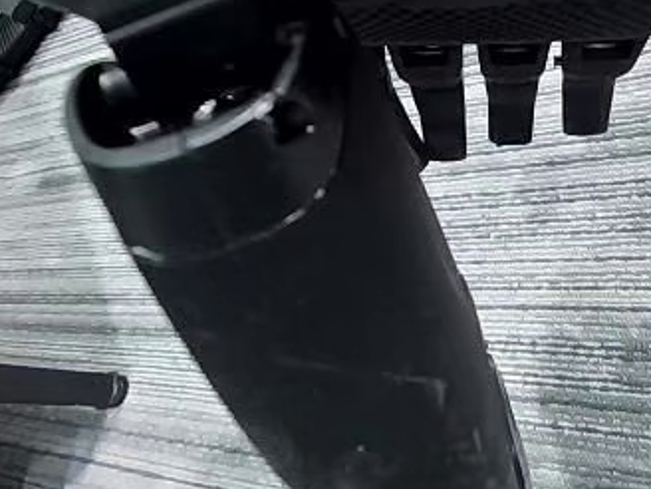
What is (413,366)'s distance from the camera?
80 millimetres

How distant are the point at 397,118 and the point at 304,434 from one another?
0.044 meters

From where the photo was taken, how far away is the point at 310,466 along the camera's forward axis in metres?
0.087

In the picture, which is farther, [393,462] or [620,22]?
[393,462]

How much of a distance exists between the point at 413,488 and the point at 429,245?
1.44 inches

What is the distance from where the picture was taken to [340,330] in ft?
0.242

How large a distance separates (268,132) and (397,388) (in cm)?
3.9

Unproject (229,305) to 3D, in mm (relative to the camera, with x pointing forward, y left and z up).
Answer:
(70, 10, -7)

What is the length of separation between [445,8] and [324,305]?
0.036m

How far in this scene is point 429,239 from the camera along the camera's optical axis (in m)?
0.081

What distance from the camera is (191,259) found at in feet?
0.218

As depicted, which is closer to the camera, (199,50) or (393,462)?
(199,50)

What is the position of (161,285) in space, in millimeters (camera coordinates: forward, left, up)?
(71, 17, -4)

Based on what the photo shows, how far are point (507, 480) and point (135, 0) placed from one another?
9.1cm

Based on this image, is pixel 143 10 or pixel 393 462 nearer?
pixel 143 10

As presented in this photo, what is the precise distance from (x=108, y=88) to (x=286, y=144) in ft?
0.067

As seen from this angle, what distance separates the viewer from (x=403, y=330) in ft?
0.257

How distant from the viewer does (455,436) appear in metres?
0.088

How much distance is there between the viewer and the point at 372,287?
0.241 feet

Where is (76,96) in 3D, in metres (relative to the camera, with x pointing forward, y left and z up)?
(0.068, 0.026, 0.016)

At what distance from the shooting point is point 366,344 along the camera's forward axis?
0.249 ft
